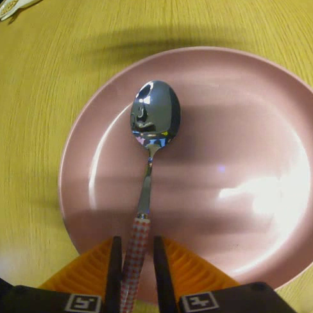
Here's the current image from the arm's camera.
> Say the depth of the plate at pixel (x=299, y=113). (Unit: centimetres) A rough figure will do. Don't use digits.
Twelve centimetres.
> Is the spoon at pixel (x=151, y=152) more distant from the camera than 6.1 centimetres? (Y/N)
Y.
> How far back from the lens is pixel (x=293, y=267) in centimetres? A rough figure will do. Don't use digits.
Eleven centimetres.
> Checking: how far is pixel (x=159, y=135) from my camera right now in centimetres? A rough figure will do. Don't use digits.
Fourteen centimetres.
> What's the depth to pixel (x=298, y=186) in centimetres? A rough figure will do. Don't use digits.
Thirteen centimetres.
